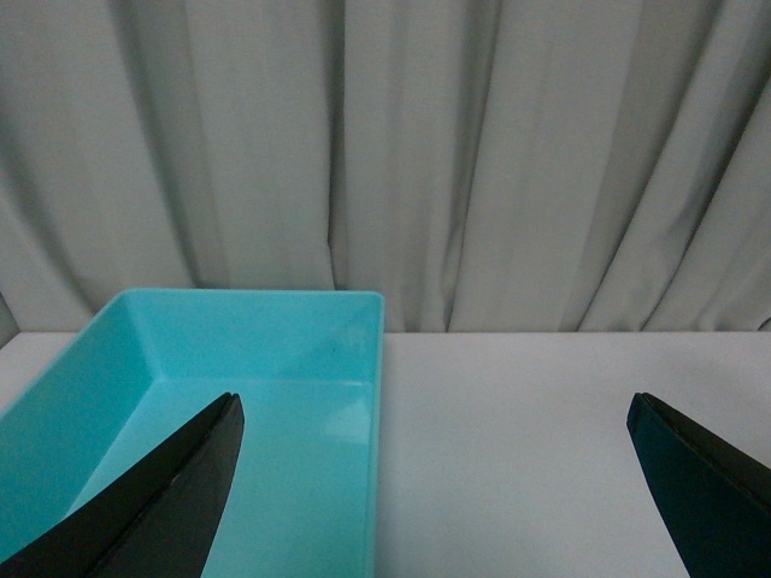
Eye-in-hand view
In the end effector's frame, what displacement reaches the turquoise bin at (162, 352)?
left by 22.7 centimetres, then down by 21.2 centimetres, then forward by 30.1 centimetres

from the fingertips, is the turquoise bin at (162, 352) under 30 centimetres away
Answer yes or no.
no

